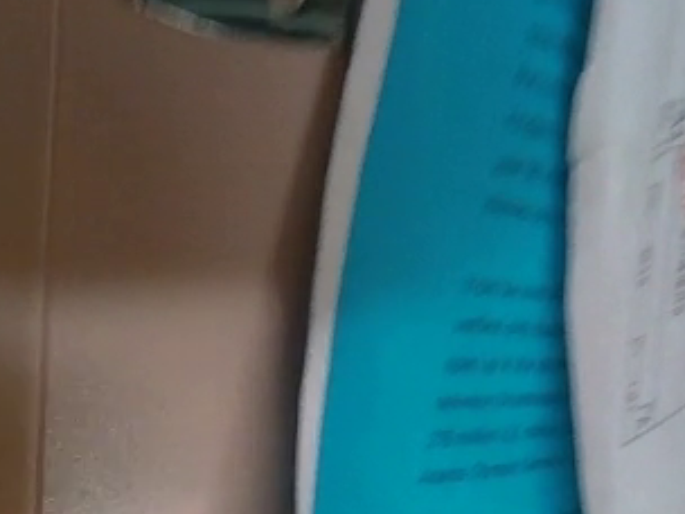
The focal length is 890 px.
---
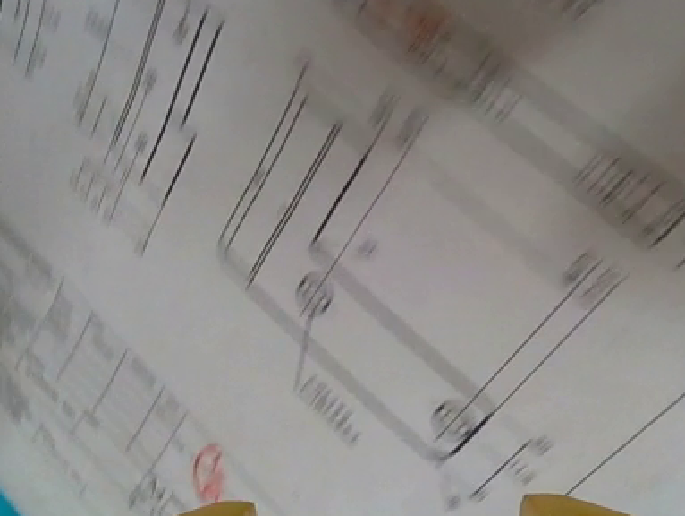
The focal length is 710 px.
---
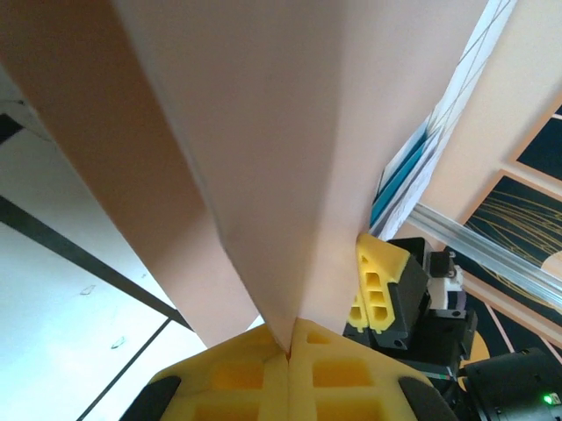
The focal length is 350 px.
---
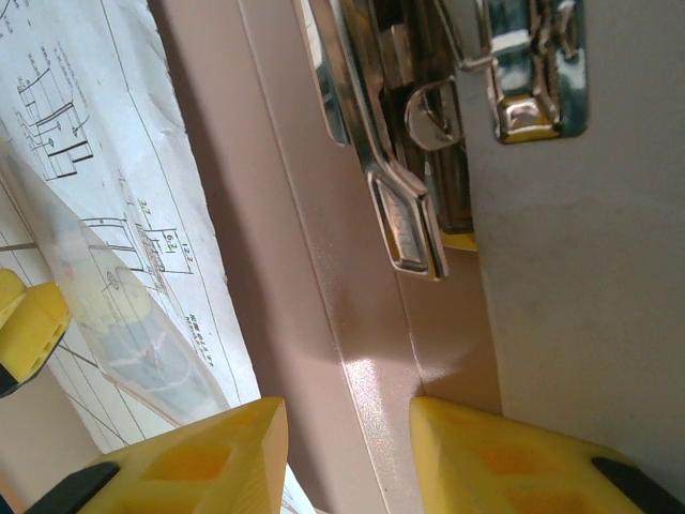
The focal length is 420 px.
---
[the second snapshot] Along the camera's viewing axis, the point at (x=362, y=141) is fourteen centimetres out.
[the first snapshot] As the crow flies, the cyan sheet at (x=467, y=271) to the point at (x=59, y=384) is six centimetres.
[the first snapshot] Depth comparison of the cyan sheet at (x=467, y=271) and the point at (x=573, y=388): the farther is the point at (x=573, y=388).
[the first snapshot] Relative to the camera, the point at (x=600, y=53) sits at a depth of fifteen centimetres.
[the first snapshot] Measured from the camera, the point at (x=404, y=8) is twelve centimetres away.
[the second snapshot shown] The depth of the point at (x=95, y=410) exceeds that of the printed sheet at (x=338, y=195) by seven centimetres.
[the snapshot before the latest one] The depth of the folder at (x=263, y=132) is nine centimetres.
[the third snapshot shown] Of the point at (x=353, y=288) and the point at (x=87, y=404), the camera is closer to the point at (x=87, y=404).
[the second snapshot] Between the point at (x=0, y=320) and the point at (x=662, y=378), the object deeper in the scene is the point at (x=0, y=320).
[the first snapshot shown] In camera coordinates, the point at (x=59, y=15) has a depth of nine centimetres.
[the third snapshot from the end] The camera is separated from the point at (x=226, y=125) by sixteen centimetres.
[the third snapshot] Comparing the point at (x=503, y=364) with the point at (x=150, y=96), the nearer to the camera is the point at (x=150, y=96).
